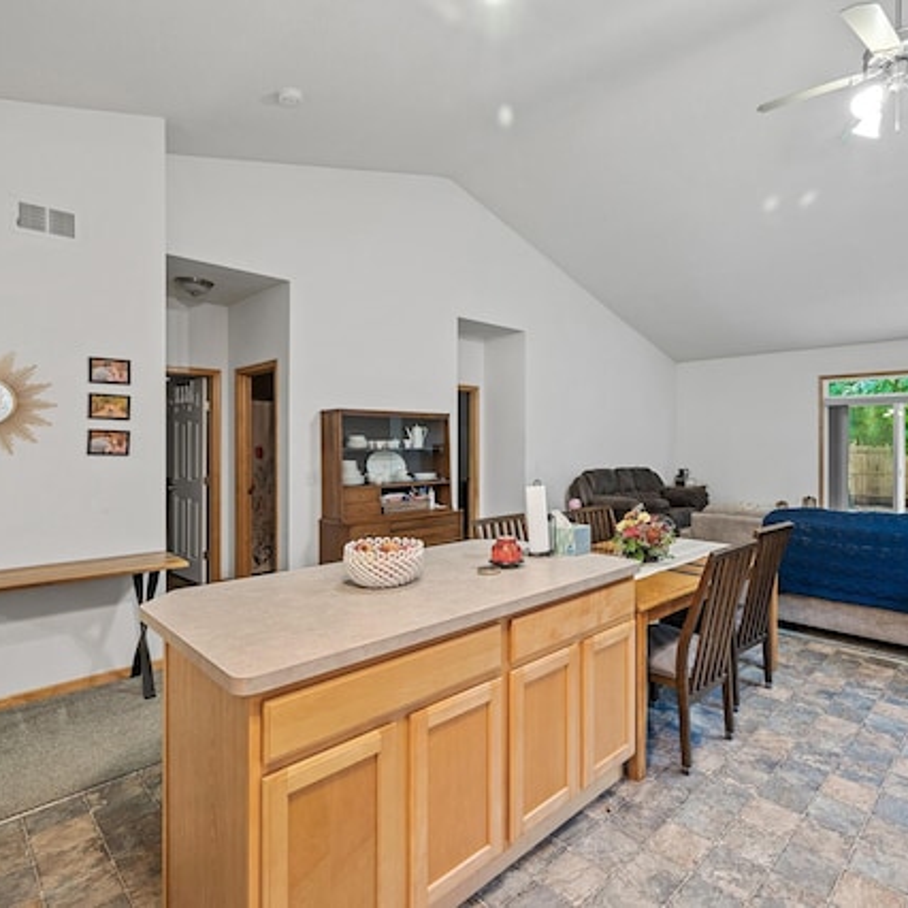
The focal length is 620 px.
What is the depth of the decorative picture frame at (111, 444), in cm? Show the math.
Edge pixels: (86, 442), (130, 443)
True span ≈ 24.9 cm
Span in the image = √((130 − 86)² + (443 − 442)²) = 44 px
Distance = focal length × true span ÷ span in the image = 620 × 24.9 ÷ 44 = 350.9 cm
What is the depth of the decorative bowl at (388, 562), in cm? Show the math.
Edge pixels: (342, 561), (423, 561)
True span ≈ 25.2 cm
Span in the image = 423 − 342 = 81 px
Distance = focal length × true span ÷ span in the image = 620 × 25.2 ÷ 81 = 192.9 cm
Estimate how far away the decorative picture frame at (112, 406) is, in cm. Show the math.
Edge pixels: (88, 406), (131, 407)
True span ≈ 23.8 cm
Span in the image = √((131 − 88)² + (407 − 406)²) = 43 px
Distance = focal length × true span ÷ span in the image = 620 × 23.8 ÷ 43 = 343.2 cm
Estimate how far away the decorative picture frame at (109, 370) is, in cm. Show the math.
Edge pixels: (88, 370), (131, 371)
True span ≈ 24.2 cm
Span in the image = √((131 − 88)² + (371 − 370)²) = 43 px
Distance = focal length × true span ÷ span in the image = 620 × 24.2 ÷ 43 = 348.9 cm
